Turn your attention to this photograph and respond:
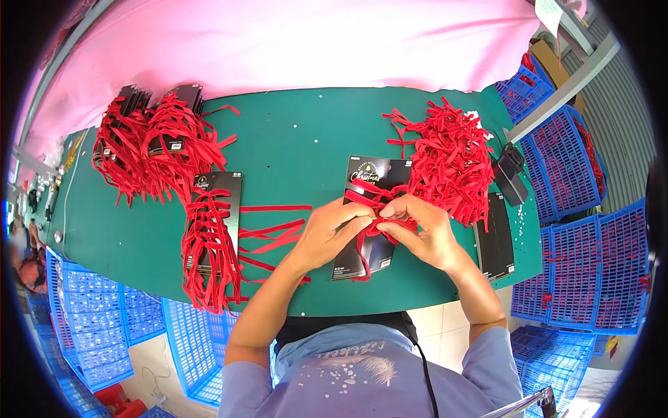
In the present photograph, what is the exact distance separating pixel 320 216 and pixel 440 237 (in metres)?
0.157

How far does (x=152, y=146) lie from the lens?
0.350 m

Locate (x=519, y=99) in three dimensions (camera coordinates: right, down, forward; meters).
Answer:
(0.875, -0.516, 0.621)

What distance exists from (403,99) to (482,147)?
233 millimetres

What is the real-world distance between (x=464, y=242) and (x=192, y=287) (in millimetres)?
588

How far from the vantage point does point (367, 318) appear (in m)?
0.457

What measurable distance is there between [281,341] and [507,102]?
4.190ft

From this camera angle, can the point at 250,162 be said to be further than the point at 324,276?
Yes

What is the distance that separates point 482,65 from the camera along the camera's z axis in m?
0.401

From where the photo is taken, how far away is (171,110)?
34.5 cm

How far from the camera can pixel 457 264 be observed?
0.260 meters

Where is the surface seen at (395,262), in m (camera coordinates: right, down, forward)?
(0.115, 0.102, 0.386)

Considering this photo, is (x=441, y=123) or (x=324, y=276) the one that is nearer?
(x=324, y=276)

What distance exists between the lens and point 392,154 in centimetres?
45.0

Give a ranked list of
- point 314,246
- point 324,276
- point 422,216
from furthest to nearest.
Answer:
1. point 324,276
2. point 314,246
3. point 422,216

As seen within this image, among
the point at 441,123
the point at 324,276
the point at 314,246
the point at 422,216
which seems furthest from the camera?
the point at 441,123

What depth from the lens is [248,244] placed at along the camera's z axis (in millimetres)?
384

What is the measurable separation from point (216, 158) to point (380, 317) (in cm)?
53.8

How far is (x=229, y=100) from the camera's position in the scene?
458 mm

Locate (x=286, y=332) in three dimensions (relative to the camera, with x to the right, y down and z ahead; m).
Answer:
(-0.120, 0.309, 0.463)

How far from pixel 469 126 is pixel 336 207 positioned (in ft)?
1.277

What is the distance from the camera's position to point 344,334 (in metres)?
0.401
